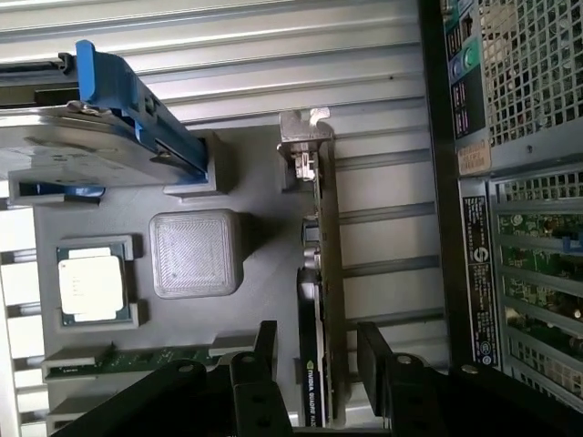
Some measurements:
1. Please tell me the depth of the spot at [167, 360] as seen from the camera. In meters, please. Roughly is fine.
0.24 meters.
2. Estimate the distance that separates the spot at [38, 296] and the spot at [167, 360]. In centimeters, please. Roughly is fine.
11 centimeters.
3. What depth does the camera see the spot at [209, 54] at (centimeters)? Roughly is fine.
26 centimeters.
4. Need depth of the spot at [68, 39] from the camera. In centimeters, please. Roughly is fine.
26 centimeters.
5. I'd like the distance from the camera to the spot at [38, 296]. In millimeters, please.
262 millimeters.
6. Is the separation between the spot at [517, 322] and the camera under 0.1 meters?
No.
